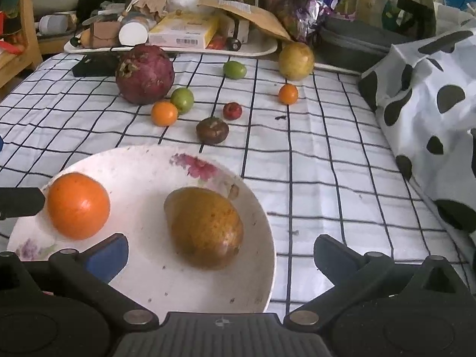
Query: Looking at the brown-yellow fruit at pixel (x=205, y=224), how wide is it in inches?
Result: 1.9
Query: the white flowered plate or the brown-yellow fruit at pixel (x=205, y=224) nearer to camera
Result: brown-yellow fruit
Query: What's the distance from my viewpoint to the cow-print cloth in inches?
Result: 10.8
